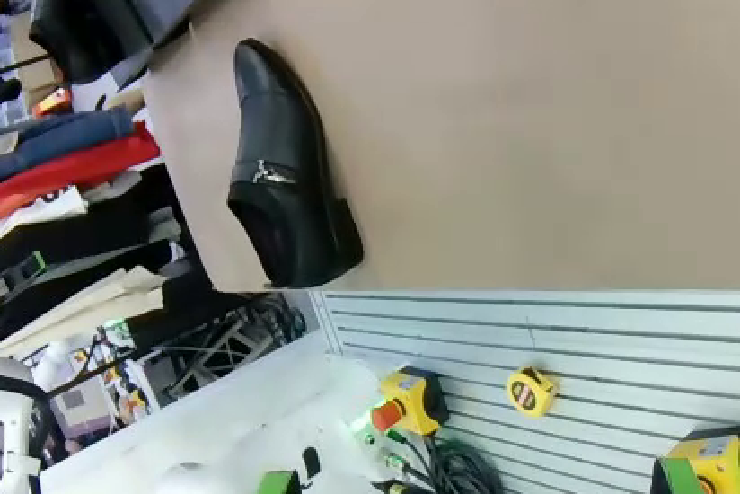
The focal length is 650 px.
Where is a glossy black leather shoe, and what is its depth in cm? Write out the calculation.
Position in the image: (300, 230)
Opposite edges: (231, 179), (325, 148)
Apparent size = √((325 - 231)² + (179 - 148)²) = 99 px
Actual size ≈ 10.2 cm
Depth = focal length · actual size / apparent size = 650 · 10.2 / 99 = 67.0 cm
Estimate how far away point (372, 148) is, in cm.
59.5
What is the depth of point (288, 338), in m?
3.568
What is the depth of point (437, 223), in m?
0.572
